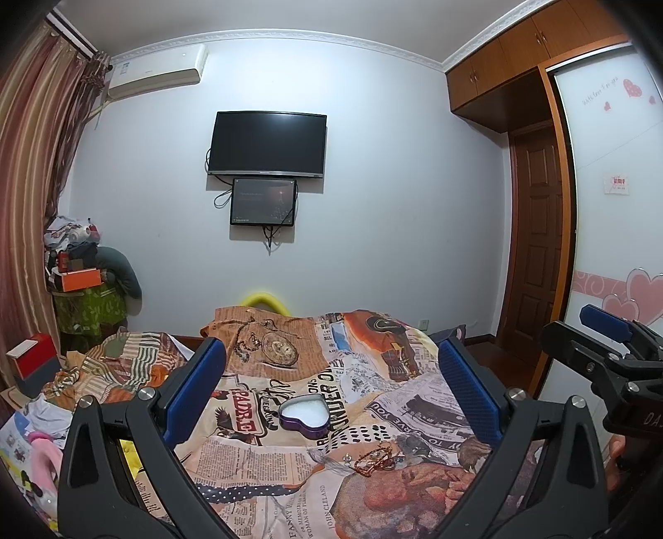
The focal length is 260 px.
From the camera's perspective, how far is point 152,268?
1.43 m

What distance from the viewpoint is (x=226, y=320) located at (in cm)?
77.0

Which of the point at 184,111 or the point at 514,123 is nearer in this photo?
the point at 184,111

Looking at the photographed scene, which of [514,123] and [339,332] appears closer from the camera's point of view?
[339,332]

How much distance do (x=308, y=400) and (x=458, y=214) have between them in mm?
1856

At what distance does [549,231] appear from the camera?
56.61 inches

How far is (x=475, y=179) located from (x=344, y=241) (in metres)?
1.28

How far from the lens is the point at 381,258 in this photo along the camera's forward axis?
1.75m

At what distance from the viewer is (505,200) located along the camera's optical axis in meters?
1.91

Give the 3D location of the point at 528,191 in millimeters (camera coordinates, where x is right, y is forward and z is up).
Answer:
(1675, 1628, 644)

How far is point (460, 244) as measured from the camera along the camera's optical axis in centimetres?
187.5

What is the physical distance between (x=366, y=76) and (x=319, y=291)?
1650mm

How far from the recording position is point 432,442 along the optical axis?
32.9cm

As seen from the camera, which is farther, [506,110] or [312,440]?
[506,110]

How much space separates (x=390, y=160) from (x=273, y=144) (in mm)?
808

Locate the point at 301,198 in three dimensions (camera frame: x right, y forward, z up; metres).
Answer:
(-0.202, 1.577, 0.438)

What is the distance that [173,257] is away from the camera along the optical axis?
145.4 centimetres
